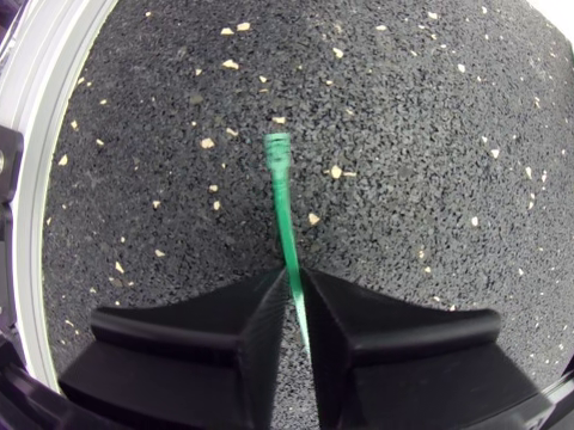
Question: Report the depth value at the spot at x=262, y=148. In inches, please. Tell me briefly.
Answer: I'd estimate 4.4 in.

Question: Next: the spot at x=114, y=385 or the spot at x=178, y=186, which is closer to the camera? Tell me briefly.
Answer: The closer one is the spot at x=114, y=385.

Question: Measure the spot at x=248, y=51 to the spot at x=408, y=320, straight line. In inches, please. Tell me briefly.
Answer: Roughly 4.8 in in a straight line.

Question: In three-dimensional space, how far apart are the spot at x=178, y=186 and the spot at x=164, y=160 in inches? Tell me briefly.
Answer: About 0.6 in.

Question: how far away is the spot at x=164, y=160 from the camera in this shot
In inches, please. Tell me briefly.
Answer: Looks like 4.5 in.

